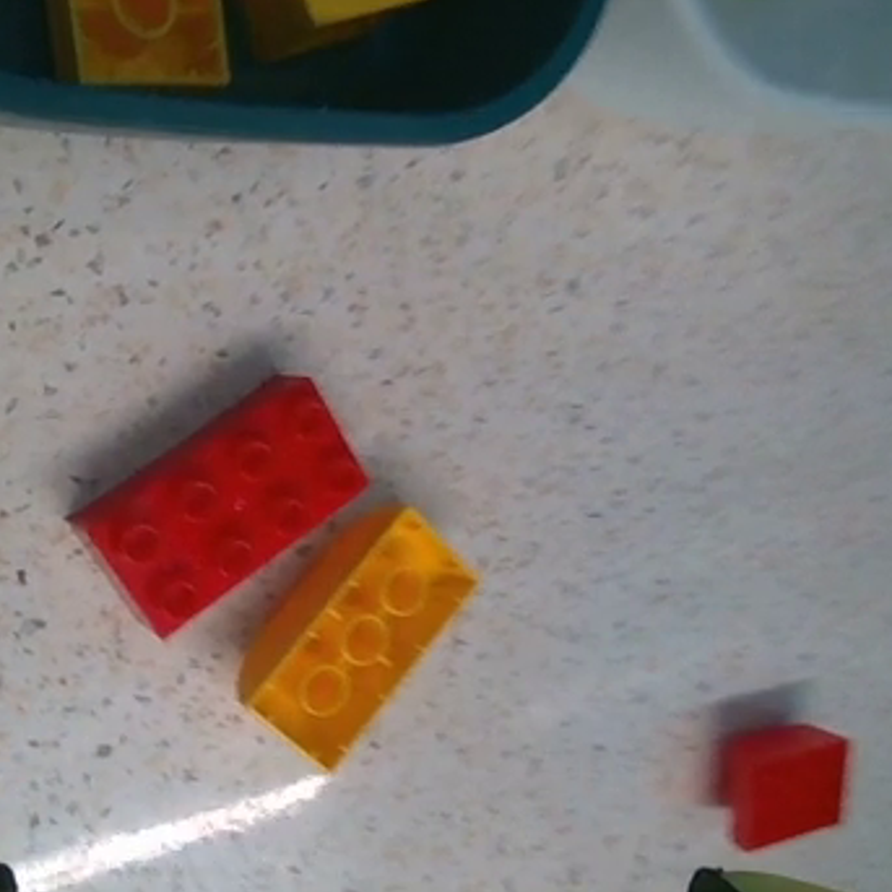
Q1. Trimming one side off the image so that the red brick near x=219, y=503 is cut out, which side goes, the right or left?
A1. left

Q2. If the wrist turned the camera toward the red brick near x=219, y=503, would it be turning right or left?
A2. left

